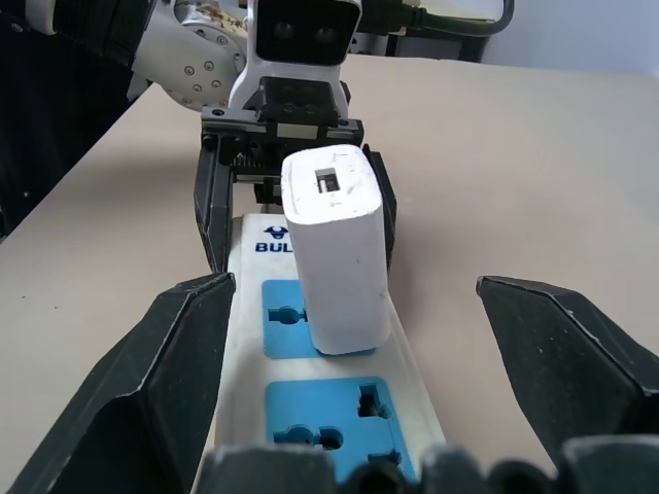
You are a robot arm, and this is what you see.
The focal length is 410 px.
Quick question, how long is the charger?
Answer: approx. 6.0 centimetres
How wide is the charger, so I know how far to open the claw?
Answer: approx. 2.3 centimetres
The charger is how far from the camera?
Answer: approx. 10.0 centimetres
